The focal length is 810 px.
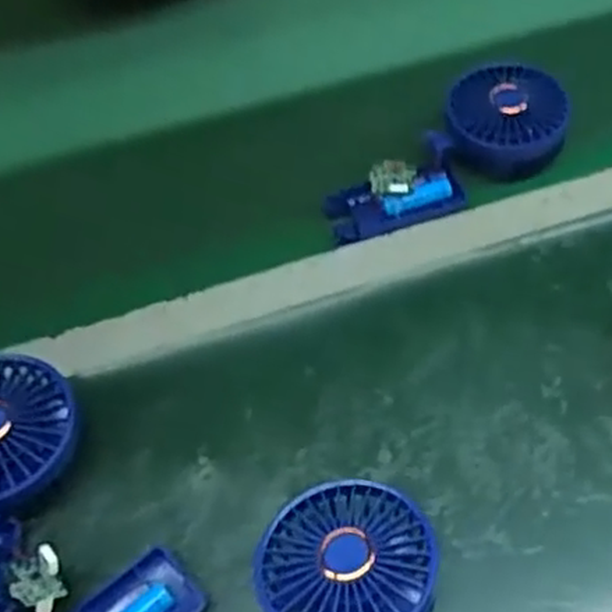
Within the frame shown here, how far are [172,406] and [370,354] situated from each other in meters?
0.123

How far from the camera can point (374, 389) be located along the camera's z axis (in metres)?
0.481

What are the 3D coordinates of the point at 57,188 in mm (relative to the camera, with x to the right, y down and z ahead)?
(-182, -88, 643)

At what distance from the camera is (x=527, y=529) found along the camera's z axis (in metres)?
0.435

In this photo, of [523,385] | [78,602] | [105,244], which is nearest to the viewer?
[78,602]

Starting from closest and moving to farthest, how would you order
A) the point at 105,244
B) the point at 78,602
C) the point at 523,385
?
the point at 78,602 < the point at 523,385 < the point at 105,244

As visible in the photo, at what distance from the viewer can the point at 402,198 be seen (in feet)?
1.832

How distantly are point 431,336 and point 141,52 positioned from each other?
0.508 metres

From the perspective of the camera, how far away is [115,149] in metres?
0.656

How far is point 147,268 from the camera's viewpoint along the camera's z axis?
2.334 feet

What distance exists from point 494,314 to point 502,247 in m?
0.053

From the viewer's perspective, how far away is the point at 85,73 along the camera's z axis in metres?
0.861

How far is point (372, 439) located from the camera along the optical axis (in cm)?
46.9

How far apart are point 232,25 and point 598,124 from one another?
1.249ft

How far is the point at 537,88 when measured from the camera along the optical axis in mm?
559

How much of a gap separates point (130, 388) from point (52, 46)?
0.475 meters

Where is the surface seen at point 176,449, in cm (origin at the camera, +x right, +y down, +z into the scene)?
(-7.3, 8.4, 48.7)

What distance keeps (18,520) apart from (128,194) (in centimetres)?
29.8

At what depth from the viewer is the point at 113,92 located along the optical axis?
874 mm

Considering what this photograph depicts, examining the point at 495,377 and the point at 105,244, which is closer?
the point at 495,377

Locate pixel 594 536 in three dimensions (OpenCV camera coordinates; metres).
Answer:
(0.161, 0.128, 0.428)

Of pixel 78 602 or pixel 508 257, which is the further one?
pixel 508 257
